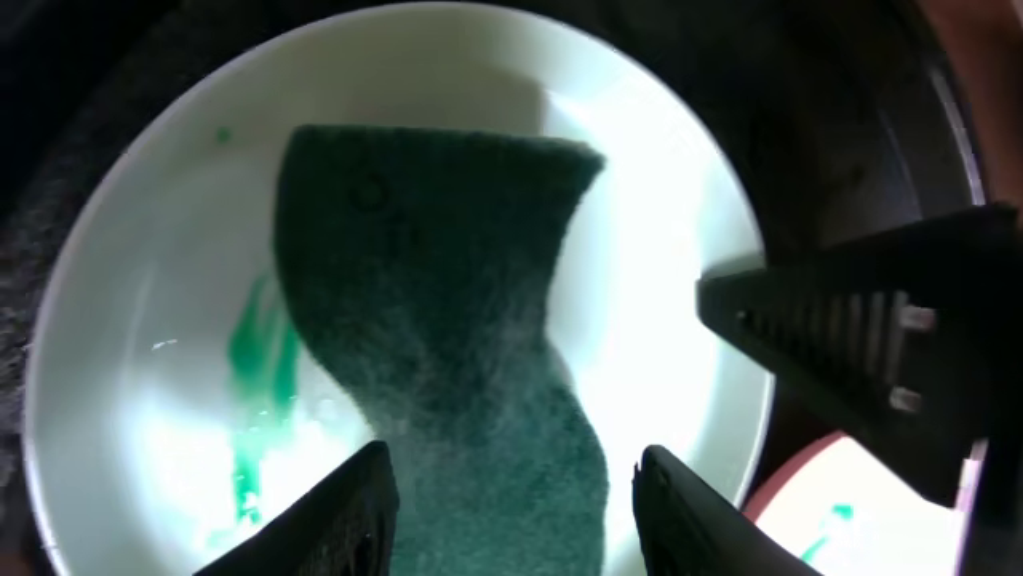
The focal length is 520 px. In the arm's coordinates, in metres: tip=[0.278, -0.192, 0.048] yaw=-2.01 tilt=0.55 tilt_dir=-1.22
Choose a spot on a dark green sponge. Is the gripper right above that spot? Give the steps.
Dark green sponge: at (433, 322)
Going straight down, the gripper lands at: (431, 393)
Gap right in the image ≈ 0.001 m
Gap up in the image ≈ 0.021 m
Image right, in the arm's axes = (cos(yaw), sin(yaw)) = (cos(-2.01), sin(-2.01)) = (-0.425, -0.905)
Image up, in the arm's axes = (-sin(yaw), cos(yaw)) = (0.905, -0.425)
Move = gap right * image right + gap up * image up = 0.001 * (-0.425, -0.905) + 0.021 * (0.905, -0.425) = (0.019, -0.010) m
Goal = tip + move = (0.278, -0.192) + (0.019, -0.010) = (0.297, -0.202) m
Distance to move = sqrt(0.019^2 + (-0.010)^2) = 0.021 m
Lined up (within 0.02 m)? 0.021 >= 0.02, so no
